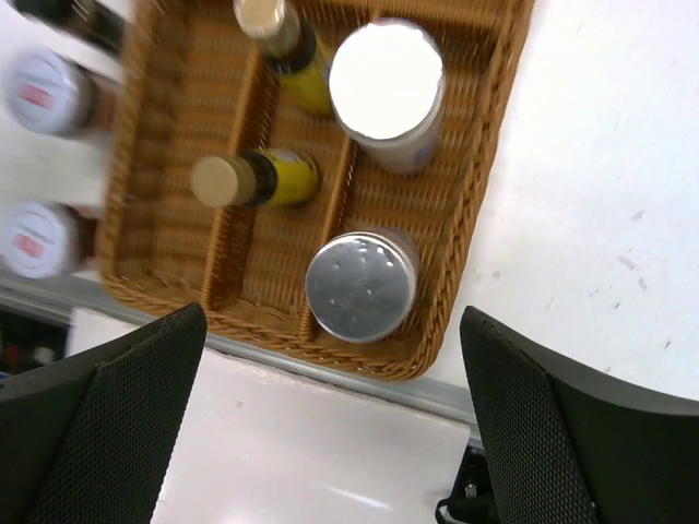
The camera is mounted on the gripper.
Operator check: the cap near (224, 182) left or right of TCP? Left
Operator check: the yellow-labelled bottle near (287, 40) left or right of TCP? Left
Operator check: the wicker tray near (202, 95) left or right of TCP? Left
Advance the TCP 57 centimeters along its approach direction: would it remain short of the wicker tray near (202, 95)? No
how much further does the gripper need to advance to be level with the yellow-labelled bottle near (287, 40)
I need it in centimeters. 16.3 centimeters
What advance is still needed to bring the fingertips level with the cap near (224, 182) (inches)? 3.9 inches
